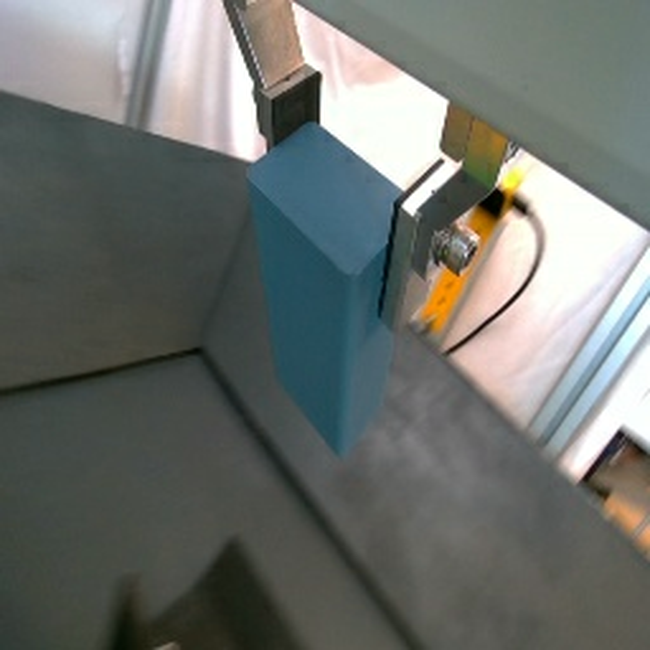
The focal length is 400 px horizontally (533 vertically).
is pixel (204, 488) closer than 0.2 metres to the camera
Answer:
No.
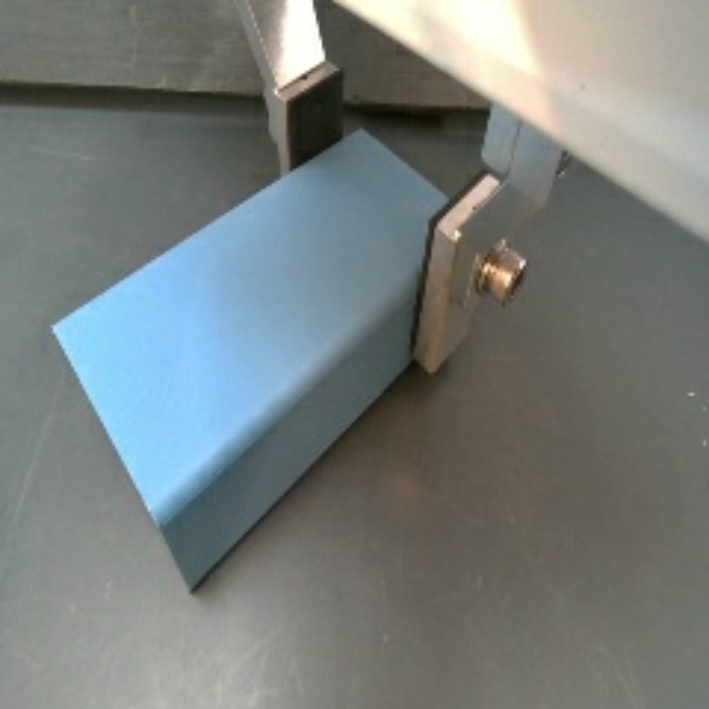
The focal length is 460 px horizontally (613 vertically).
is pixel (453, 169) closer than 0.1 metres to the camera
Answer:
No.
